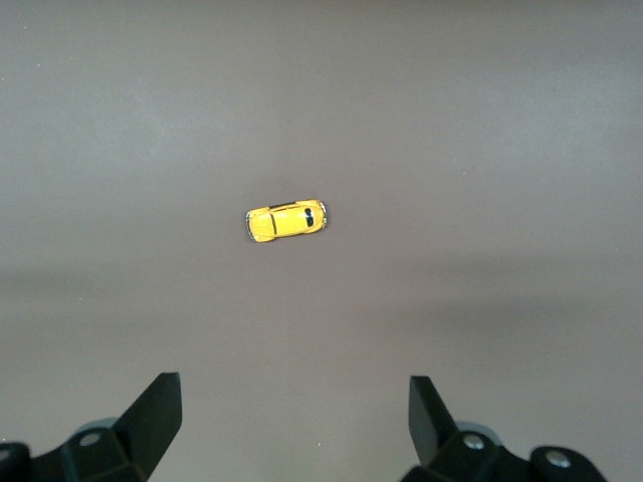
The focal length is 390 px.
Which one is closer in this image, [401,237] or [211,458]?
[401,237]

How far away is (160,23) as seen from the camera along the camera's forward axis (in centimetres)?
52.6

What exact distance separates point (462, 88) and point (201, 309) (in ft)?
1.624

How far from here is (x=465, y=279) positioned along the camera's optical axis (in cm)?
57.8

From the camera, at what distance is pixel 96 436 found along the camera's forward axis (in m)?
0.109

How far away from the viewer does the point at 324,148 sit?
21.70 inches

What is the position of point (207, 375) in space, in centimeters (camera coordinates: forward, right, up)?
(60.3, -18.1, -20.6)

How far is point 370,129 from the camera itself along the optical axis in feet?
1.793

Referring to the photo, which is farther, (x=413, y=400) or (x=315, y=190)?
(x=315, y=190)

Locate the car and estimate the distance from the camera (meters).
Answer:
(286, 222), 0.530 meters

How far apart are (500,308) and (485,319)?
1.10 inches

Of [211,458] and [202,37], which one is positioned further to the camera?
[211,458]

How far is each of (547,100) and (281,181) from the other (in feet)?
1.277

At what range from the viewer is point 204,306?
0.587 meters

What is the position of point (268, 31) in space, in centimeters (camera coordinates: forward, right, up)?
(52.7, -7.5, 28.8)

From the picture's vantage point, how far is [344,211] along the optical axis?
1.852ft

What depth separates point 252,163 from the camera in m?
0.555

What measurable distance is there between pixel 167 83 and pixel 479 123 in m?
0.441
